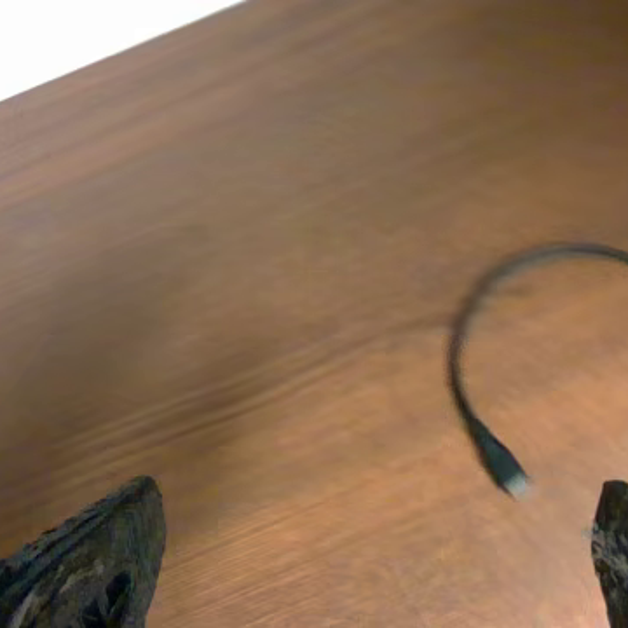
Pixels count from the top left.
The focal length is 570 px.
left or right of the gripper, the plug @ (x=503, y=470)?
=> right
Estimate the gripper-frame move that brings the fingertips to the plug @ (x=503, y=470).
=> right 0.068 m; down 0.144 m; forward 0.183 m
